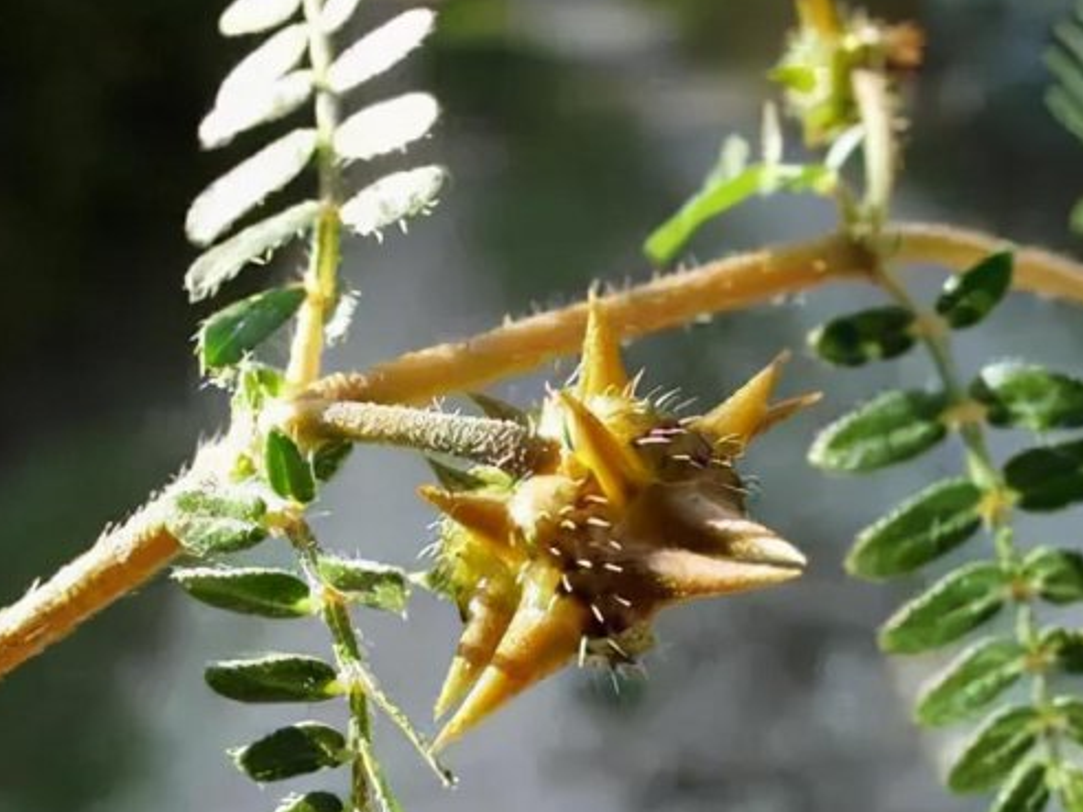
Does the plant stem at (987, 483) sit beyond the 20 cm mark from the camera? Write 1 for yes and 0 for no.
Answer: 0
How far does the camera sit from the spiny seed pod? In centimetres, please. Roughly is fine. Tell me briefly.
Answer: 7 cm, roughly.
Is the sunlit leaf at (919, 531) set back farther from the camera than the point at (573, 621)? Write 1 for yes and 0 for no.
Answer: 1
